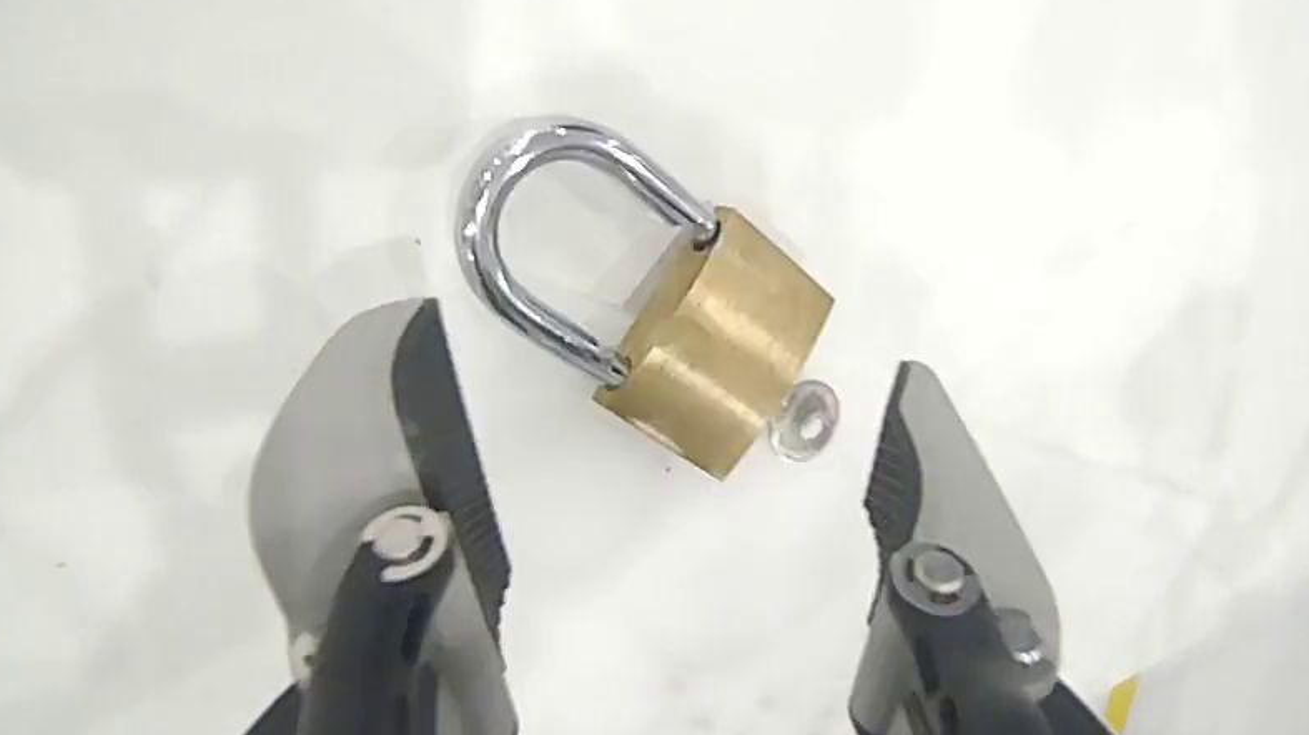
**Question:** How wide does the padlock measure?
**Answer:** 0.040m

**Question:** I'd like the distance from the camera to the silver shackle.
**Answer:** 0.134m

**Question:** Range to the padlock?
**Answer:** 0.149m

